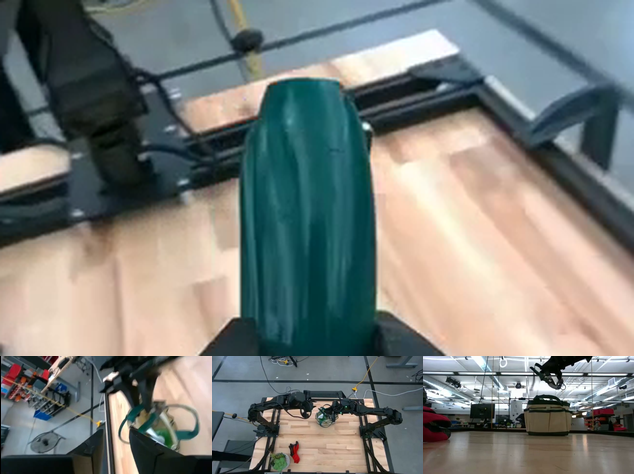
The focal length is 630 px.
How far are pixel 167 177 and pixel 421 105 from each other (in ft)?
0.883

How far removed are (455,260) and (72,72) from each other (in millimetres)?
358

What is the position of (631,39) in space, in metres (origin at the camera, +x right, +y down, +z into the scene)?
(1.102, -0.483, 2.420)

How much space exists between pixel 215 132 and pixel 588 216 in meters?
0.367

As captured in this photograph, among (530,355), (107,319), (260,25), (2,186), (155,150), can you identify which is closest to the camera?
(530,355)

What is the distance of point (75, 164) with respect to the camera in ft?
2.132

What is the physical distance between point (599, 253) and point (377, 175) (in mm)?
204

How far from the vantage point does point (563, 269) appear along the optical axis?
1.612 ft

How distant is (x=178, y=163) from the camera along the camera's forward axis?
627mm

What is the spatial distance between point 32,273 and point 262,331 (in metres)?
0.536

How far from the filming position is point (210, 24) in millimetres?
3057

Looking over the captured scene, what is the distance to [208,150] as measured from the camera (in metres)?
0.649

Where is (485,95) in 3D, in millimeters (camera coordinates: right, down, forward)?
(166, -81, 665)

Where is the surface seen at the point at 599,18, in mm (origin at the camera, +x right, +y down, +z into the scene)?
(1059, -597, 2578)

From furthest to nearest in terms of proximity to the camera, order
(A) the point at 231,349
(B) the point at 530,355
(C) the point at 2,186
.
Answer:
(C) the point at 2,186 > (B) the point at 530,355 > (A) the point at 231,349

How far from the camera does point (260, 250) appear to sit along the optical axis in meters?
0.098

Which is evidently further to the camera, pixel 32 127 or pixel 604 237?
pixel 32 127

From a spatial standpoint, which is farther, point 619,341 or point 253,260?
point 619,341

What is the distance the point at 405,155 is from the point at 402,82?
0.110 meters

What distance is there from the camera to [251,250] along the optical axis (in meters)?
0.100

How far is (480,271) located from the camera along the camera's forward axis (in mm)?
499

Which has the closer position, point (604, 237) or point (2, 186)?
point (604, 237)

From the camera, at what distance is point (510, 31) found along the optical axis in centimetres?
259.1
